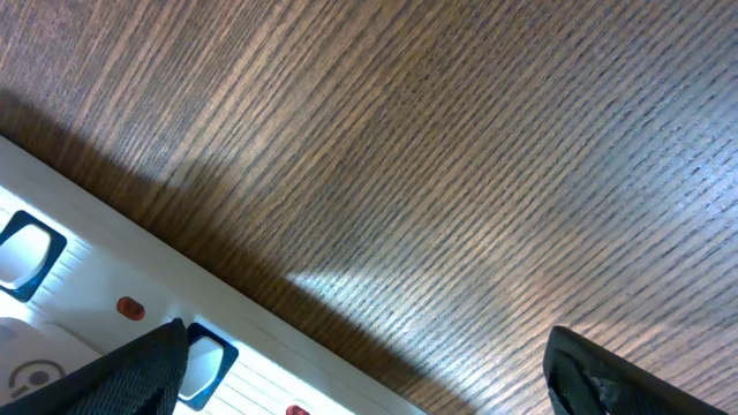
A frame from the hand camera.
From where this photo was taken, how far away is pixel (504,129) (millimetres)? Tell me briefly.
Roughly 93 mm from the viewpoint.
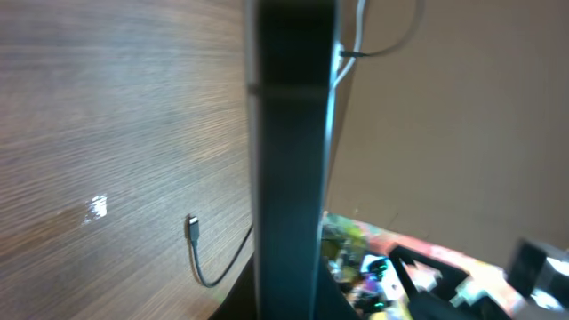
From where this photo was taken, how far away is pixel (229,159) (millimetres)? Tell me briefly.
Roughly 353 mm from the viewpoint.
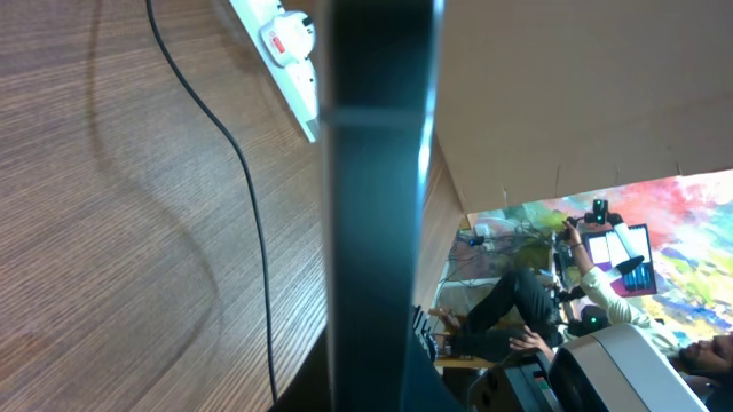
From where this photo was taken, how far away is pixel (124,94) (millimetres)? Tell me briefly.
Roughly 302 mm from the viewpoint.
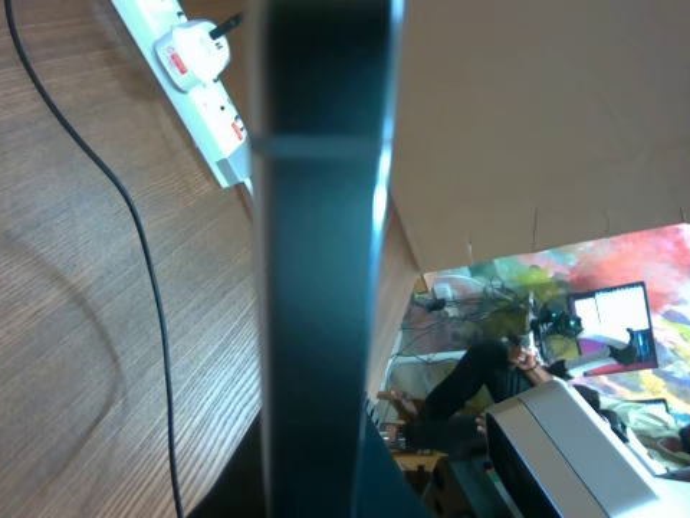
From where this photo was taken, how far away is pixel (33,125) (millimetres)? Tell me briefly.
Roughly 308 mm from the viewpoint.
